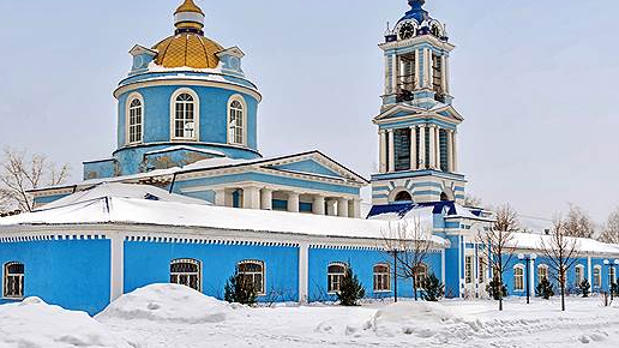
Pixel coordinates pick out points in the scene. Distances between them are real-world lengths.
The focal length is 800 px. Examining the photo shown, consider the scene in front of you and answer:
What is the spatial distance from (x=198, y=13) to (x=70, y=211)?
61.4 ft

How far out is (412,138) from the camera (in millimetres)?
43356

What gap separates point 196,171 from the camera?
33.6 m

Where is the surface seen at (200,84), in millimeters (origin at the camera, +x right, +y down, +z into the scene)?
(-5052, -4146, 37247)

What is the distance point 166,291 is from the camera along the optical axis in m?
21.2

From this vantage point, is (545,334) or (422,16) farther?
(422,16)

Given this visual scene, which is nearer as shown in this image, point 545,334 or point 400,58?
point 545,334

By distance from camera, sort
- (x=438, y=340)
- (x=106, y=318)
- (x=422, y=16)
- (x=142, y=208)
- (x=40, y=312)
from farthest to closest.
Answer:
(x=422, y=16), (x=142, y=208), (x=106, y=318), (x=438, y=340), (x=40, y=312)

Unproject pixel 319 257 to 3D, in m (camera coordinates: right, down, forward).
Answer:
(0.38, 3.12, 29.89)

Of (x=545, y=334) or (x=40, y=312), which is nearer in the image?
(x=40, y=312)

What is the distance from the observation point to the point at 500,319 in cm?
2051

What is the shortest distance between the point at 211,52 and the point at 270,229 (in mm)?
14208

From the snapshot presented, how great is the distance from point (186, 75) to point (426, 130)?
44.4ft

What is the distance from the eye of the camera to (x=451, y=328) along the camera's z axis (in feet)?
57.5

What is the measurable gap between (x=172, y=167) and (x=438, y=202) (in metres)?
13.2

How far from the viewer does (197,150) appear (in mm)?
36143

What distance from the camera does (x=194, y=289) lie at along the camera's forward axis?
2361cm

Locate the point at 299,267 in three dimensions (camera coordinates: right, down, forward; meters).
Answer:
(-0.37, 3.37, 28.92)

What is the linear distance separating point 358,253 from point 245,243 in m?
6.19

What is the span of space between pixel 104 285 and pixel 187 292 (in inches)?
123

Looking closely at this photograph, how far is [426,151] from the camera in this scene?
42.9m

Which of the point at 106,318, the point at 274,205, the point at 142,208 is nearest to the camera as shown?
the point at 106,318

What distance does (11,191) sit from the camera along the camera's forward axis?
48860 mm
